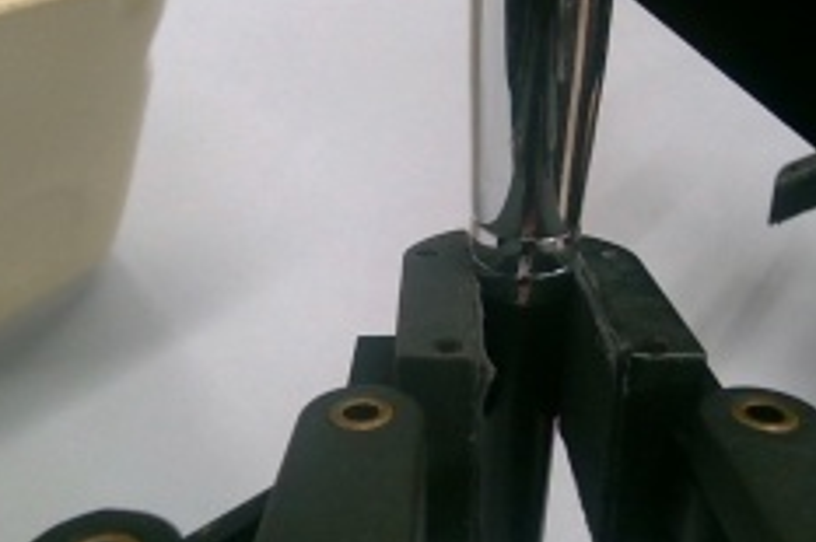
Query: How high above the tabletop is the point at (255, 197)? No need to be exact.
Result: Its height is 0 mm.
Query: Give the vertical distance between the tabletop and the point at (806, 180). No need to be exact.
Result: It's 74 mm up.
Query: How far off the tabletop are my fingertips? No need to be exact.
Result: The tips are 120 mm up.
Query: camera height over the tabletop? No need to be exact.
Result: It's 200 mm up.
